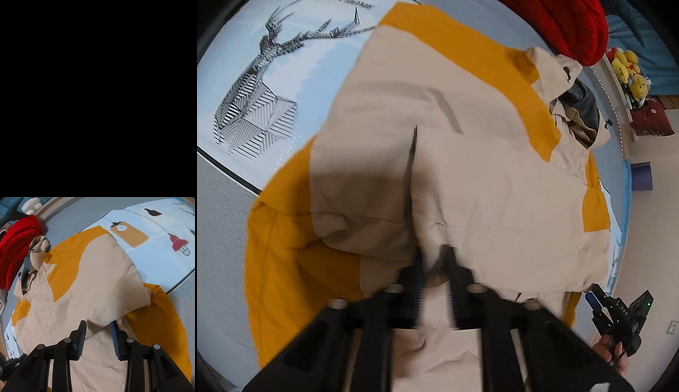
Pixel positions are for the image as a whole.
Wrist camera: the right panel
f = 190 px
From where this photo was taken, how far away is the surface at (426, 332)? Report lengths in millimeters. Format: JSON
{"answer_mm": 142}
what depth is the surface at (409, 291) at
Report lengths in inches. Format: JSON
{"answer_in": 3.1}
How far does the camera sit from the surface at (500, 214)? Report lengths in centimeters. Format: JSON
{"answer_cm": 16.4}
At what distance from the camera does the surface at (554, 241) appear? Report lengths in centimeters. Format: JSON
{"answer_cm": 21.4}
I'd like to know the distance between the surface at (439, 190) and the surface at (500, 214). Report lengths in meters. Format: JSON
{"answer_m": 0.069}
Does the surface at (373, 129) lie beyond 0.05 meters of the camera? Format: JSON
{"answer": true}
